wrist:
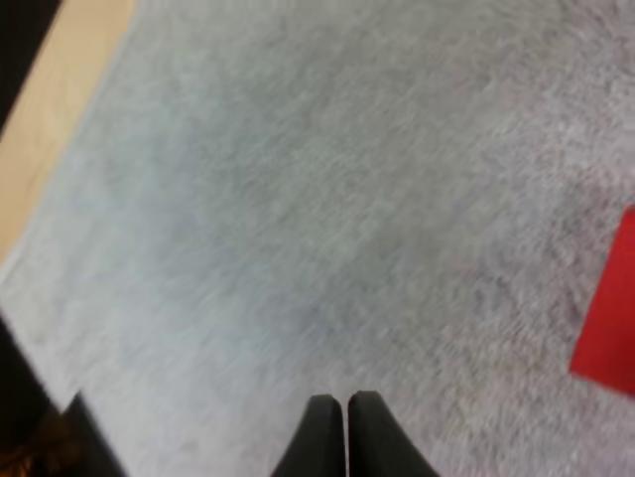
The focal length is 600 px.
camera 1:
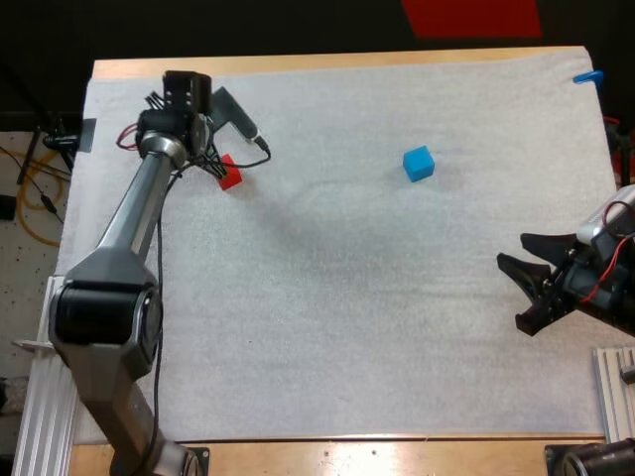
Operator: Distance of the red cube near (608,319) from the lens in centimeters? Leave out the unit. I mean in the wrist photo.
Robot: 12.8
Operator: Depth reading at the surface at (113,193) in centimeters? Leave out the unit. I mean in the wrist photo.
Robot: 27.6
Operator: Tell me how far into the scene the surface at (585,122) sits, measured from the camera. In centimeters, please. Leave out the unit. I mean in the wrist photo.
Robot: 15.9
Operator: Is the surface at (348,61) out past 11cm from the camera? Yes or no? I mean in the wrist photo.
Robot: yes
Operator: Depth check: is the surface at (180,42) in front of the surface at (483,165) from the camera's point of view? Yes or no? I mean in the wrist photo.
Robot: no
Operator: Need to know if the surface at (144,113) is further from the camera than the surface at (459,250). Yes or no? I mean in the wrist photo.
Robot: yes
